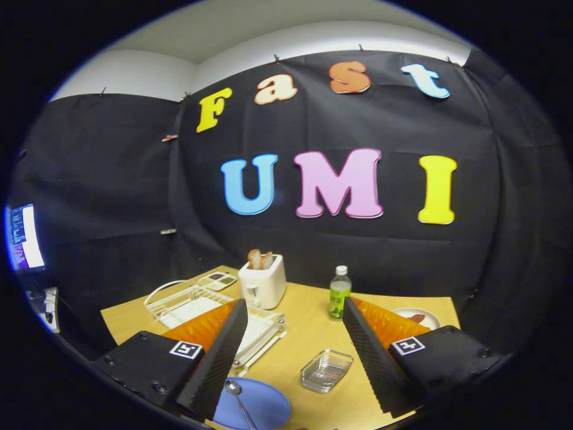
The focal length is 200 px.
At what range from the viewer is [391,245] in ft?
2.162

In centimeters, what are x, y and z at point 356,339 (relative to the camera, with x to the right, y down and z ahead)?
(4.3, 9.0, 9.3)

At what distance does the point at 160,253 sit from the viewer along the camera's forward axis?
1.008 m

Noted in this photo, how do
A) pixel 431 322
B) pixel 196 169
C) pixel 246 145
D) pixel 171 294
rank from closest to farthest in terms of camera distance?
pixel 431 322 → pixel 171 294 → pixel 246 145 → pixel 196 169

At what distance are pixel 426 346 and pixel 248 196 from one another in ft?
2.882

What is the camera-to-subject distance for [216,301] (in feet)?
2.031

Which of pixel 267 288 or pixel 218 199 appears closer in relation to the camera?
pixel 267 288

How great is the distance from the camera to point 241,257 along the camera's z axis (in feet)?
3.114

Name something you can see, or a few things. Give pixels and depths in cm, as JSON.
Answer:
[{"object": "table", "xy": [302, 334], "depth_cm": 45.4}]

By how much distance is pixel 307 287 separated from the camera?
75.1 centimetres

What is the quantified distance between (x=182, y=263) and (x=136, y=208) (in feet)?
1.652

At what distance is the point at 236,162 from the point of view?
2.922ft

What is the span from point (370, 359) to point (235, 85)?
1289 millimetres

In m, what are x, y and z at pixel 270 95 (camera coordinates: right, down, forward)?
(-0.085, -0.668, 0.778)

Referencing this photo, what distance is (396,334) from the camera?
74 millimetres

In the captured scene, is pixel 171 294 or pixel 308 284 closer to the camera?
pixel 171 294

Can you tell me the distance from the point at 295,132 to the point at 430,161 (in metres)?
0.558

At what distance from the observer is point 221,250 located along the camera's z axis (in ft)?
3.318
